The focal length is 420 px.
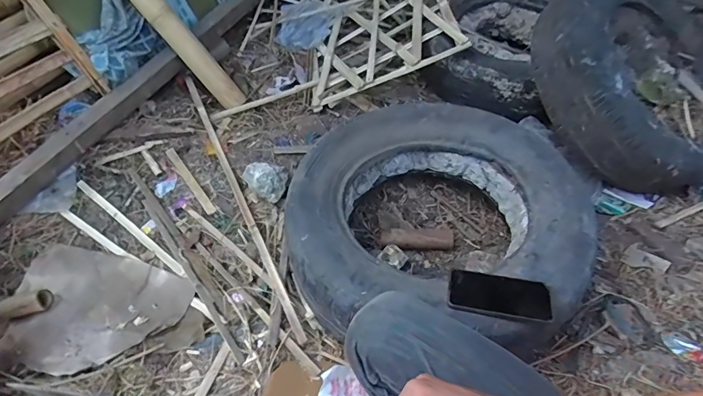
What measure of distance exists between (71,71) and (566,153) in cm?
130.2

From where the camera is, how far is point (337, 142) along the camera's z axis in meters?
0.952

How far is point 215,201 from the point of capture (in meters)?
1.063

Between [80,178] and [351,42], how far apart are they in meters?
0.997

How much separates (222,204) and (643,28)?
1.155m

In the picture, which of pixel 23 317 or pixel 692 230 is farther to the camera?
pixel 692 230

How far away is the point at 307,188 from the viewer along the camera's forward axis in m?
0.852

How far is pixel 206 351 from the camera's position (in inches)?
32.90

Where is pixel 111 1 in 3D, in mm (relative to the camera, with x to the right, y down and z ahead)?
(-666, -545, 1175)

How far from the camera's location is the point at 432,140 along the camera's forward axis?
3.285 feet

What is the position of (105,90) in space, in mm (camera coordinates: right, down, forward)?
(-692, -303, 1192)

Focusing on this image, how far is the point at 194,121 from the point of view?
49.64 inches

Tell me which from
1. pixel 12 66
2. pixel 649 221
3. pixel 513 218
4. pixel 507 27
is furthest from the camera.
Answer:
pixel 507 27

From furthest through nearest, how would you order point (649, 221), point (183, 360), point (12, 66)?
point (12, 66)
point (649, 221)
point (183, 360)

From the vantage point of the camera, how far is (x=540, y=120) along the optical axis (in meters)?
1.204

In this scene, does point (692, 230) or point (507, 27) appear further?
point (507, 27)

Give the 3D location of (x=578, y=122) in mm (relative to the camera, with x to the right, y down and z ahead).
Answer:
(521, -173, 977)

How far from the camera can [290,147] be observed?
3.898 ft

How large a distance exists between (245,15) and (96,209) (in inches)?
37.45

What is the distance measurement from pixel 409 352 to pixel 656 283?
0.718 m

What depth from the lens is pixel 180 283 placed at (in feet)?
3.081

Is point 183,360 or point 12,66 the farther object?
point 12,66

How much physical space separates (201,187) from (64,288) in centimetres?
36.9
